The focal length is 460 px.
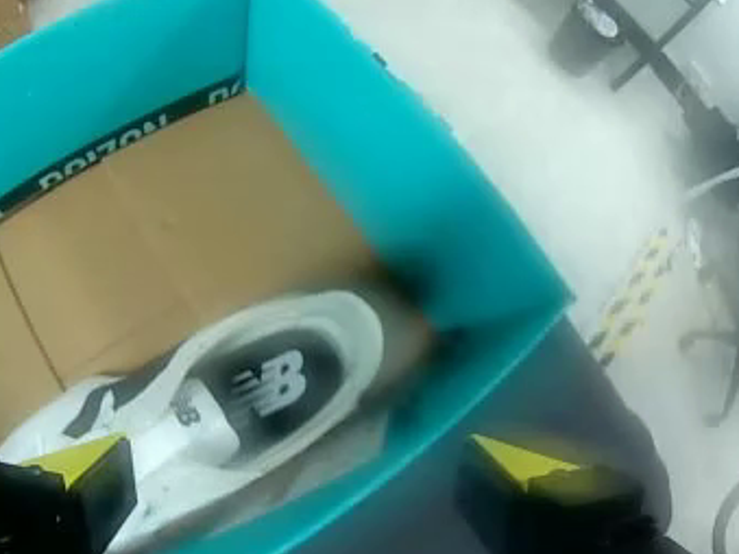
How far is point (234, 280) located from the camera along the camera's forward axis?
0.323 metres

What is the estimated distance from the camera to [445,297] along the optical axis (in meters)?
0.315

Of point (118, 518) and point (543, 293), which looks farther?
point (543, 293)

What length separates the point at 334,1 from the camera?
1492 millimetres

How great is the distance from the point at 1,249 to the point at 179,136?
17.5 centimetres

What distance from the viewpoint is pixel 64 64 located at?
0.690ft

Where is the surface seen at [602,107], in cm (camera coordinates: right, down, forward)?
(105.0, -72.5, 174.7)

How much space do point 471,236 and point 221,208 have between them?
0.190m

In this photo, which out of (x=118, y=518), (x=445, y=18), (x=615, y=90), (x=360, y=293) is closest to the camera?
(x=118, y=518)

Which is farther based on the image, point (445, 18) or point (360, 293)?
point (445, 18)

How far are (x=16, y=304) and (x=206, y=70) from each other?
0.233 metres

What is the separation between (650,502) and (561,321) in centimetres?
23.8

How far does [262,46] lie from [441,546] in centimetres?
40.6

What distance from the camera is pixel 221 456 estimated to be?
21.2 cm

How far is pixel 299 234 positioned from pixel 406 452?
0.684 ft

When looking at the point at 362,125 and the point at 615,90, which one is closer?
the point at 362,125

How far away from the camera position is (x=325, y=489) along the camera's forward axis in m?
0.196

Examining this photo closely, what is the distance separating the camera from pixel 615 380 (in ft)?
4.495

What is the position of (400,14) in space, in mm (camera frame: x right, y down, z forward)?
(147, -1001, 1561)

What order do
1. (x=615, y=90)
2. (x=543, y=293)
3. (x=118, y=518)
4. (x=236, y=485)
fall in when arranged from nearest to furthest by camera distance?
(x=118, y=518)
(x=236, y=485)
(x=543, y=293)
(x=615, y=90)

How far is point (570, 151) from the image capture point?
62.71 inches

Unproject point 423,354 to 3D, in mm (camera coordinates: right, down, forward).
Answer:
(41, 58, 341)

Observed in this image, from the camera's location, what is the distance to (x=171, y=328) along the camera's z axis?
302mm
